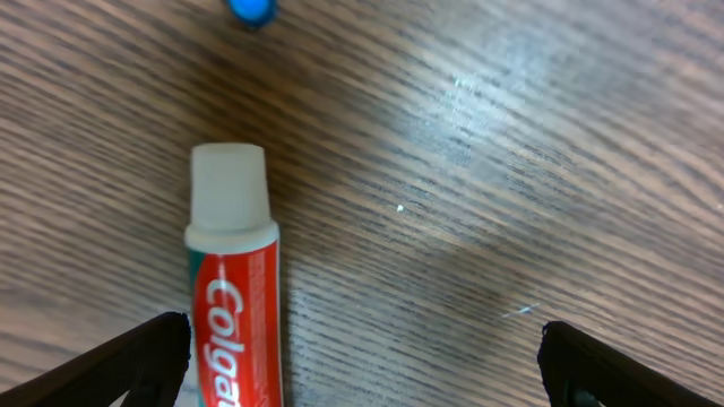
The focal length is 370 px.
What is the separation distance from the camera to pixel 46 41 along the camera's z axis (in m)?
0.091

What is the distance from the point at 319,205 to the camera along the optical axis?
10.2 cm

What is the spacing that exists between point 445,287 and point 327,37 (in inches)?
3.00

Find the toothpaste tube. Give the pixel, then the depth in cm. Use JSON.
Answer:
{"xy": [232, 305], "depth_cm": 8.8}

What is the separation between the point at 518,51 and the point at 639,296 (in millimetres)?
83

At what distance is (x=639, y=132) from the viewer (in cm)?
9.9

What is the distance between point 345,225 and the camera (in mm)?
103

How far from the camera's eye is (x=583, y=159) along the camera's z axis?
10.0 centimetres

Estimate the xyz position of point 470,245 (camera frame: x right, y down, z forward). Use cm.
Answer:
(3.1, 1.2, 10.6)

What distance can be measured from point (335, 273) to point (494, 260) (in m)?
0.047

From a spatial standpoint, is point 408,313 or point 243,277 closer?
point 243,277

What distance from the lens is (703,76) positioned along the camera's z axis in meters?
0.096

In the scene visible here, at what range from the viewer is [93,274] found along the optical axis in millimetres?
105

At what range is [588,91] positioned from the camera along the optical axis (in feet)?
0.315

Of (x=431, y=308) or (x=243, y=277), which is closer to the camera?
(x=243, y=277)

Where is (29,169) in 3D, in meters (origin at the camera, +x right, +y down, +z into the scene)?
(-0.090, -0.010, 0.098)

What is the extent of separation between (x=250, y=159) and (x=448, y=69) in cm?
5.5
